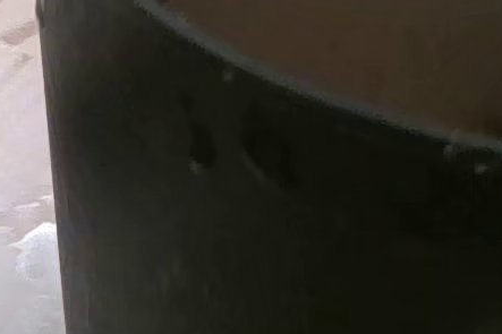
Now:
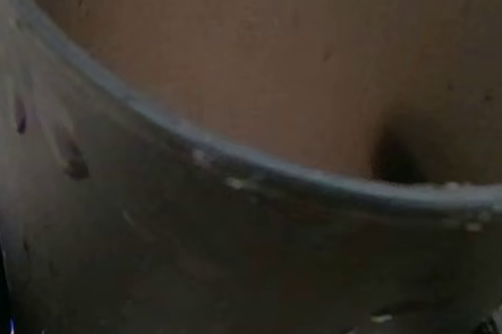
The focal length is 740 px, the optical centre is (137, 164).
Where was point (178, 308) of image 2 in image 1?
on the gripper
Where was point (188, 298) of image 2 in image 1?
on the gripper
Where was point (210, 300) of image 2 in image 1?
on the gripper
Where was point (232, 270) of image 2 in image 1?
on the gripper
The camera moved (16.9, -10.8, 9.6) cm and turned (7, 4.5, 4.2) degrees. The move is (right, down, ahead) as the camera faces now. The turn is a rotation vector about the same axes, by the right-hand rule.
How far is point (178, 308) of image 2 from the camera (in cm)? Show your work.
Match in image 1: it moves with the camera, so can't triangulate
Estimated depth ≈ 7.9 cm
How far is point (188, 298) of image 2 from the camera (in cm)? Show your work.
Match in image 1: it moves with the camera, so can't triangulate
Estimated depth ≈ 7.7 cm
